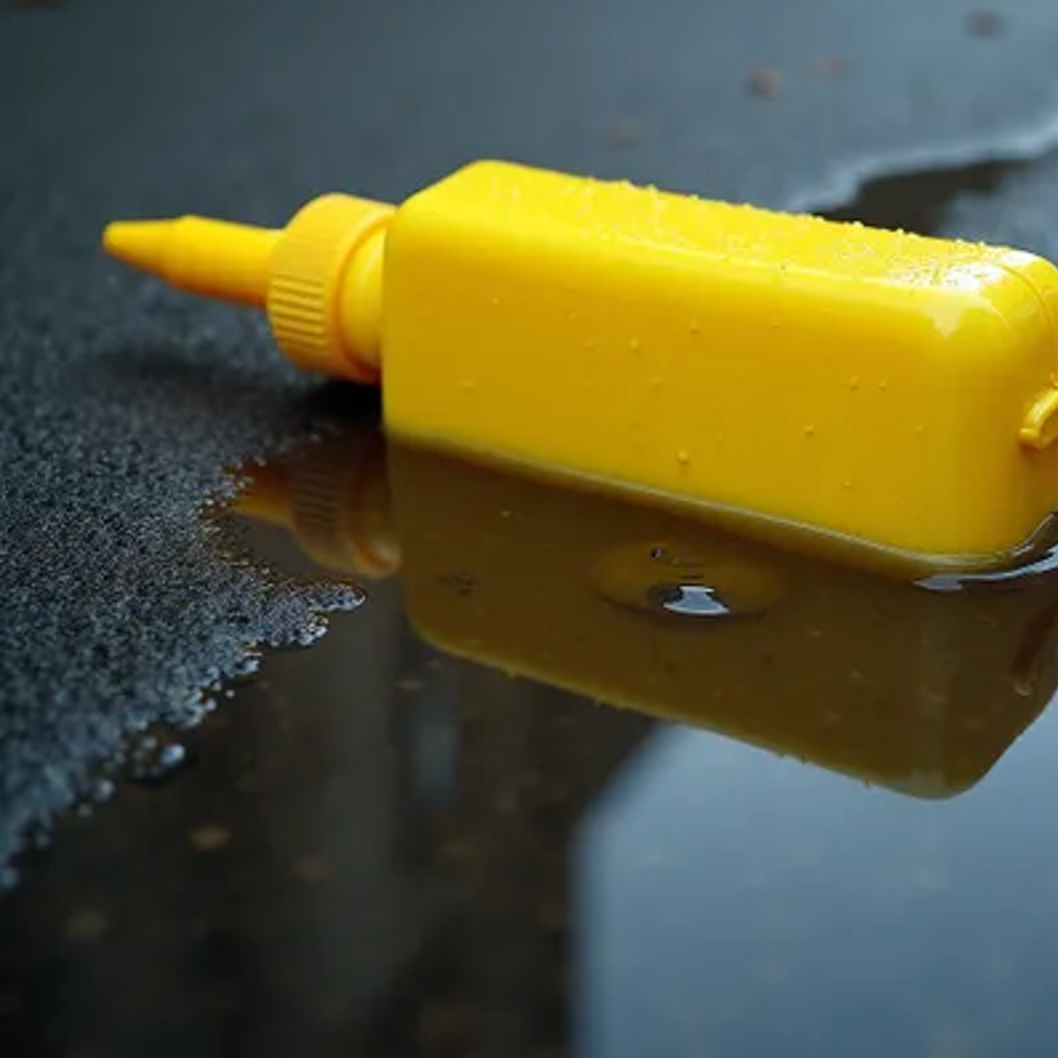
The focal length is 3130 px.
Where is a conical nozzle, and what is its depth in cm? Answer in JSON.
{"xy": [281, 275], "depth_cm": 52.6}
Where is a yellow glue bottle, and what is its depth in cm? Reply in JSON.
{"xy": [680, 347], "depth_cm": 48.0}
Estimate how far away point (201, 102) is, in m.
0.727
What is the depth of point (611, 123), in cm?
71.4
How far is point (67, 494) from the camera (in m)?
0.504
